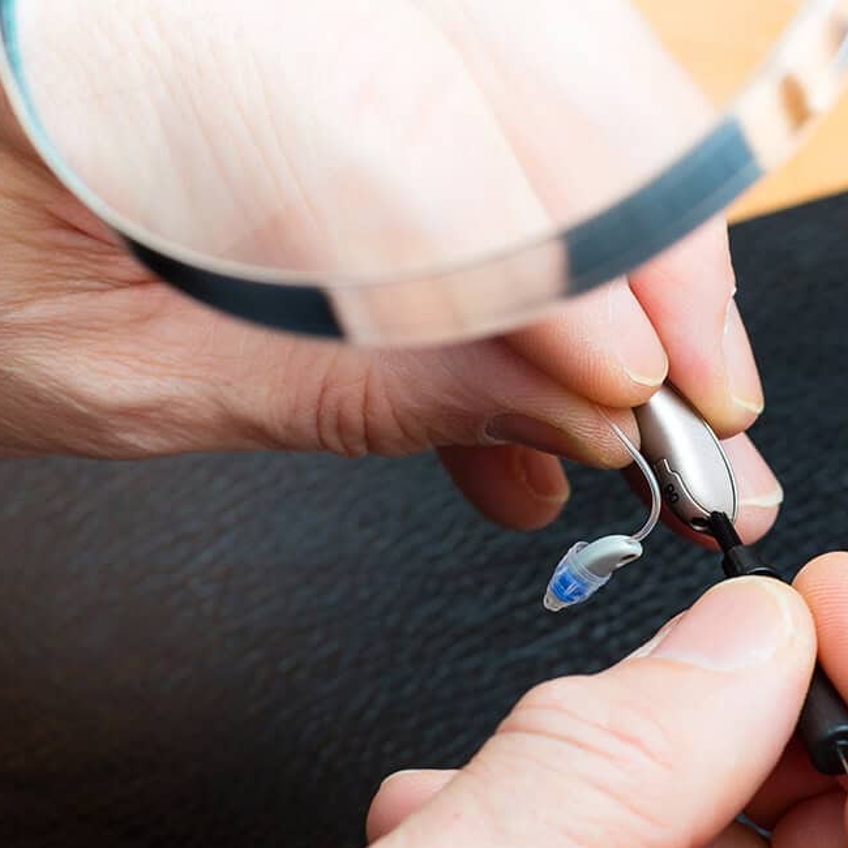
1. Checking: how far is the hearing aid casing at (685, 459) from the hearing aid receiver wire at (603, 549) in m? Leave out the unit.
0.018
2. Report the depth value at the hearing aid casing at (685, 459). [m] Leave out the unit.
0.307
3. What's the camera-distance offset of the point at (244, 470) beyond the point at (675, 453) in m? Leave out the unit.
0.077
